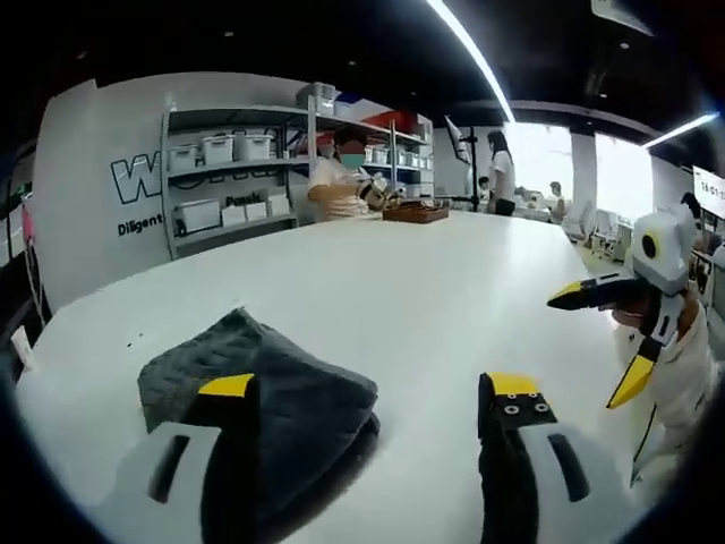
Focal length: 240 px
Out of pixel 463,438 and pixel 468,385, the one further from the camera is pixel 468,385.
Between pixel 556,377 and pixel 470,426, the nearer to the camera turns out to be pixel 470,426.
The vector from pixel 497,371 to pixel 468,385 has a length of 5 centimeters.
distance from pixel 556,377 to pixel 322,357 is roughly 29 centimeters
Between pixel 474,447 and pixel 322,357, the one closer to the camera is pixel 474,447.
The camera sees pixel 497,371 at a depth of 23 centimeters.
